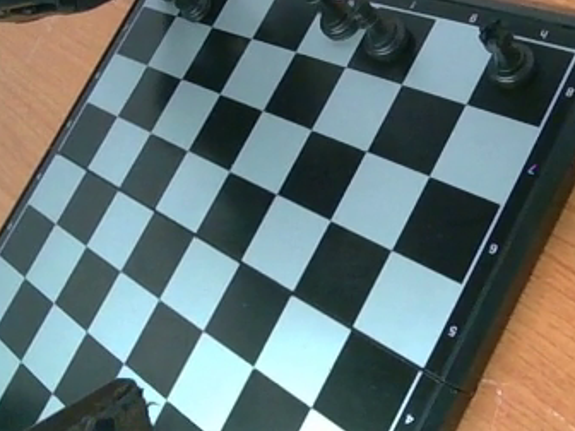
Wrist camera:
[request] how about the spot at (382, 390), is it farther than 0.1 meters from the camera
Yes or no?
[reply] yes
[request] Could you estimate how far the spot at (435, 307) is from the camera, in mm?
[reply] I'd say 233 millimeters.
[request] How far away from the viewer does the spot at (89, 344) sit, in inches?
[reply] 12.8 inches.
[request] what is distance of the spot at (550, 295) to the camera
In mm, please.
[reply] Estimated at 226 millimeters.
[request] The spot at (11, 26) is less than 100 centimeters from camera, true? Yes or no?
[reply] yes
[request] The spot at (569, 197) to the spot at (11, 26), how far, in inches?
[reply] Around 16.7 inches.
